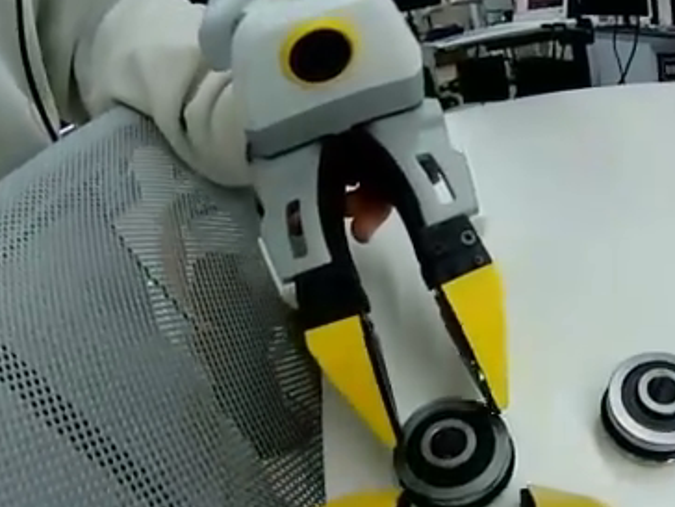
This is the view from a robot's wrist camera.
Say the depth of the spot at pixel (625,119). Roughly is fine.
349 millimetres
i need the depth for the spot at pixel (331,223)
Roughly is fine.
159 millimetres
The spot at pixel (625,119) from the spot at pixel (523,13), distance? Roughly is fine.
550 millimetres
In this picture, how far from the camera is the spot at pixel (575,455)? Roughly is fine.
106 millimetres
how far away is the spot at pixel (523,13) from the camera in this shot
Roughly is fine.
717 millimetres
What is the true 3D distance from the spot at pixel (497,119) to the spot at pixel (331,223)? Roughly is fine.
396 millimetres
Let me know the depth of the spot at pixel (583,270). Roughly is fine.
182 millimetres
